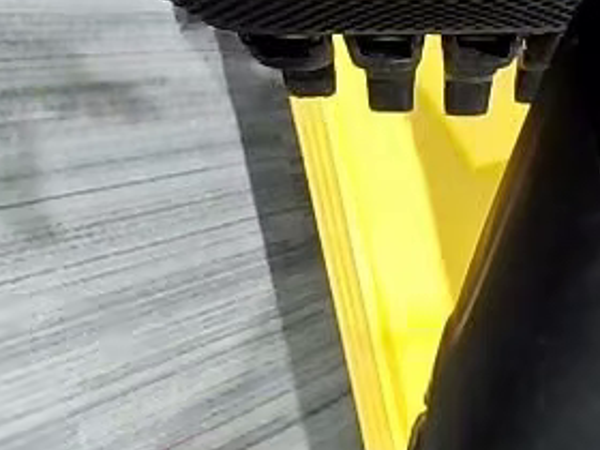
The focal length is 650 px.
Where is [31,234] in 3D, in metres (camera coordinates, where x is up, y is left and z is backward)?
(-0.004, 0.220, -0.621)

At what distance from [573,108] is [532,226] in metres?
0.018

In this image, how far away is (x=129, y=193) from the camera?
661 mm

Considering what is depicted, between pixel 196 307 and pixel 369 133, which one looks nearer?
pixel 369 133

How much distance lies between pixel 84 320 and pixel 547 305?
1.988ft

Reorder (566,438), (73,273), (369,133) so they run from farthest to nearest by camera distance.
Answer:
(73,273) → (369,133) → (566,438)

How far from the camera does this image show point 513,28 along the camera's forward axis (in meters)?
0.093

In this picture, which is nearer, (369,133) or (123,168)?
(369,133)

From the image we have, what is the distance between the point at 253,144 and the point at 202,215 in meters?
0.094

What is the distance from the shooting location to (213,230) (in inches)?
27.77

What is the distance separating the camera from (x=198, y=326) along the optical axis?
0.703 m

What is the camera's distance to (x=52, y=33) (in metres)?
0.620

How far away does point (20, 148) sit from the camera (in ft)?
2.012

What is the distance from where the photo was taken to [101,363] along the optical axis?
655 millimetres

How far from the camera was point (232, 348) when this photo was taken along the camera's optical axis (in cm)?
72.3

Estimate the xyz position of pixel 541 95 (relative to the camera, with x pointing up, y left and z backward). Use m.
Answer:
(0.018, -0.033, -0.084)

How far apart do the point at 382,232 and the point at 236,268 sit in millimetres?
211

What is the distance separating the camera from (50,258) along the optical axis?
0.630 meters

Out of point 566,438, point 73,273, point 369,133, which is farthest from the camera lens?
point 73,273

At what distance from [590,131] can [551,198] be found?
1.1 centimetres

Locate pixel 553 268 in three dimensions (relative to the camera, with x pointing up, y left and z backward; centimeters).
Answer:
(-0.6, -3.4, -8.4)

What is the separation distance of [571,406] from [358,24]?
6.3 cm
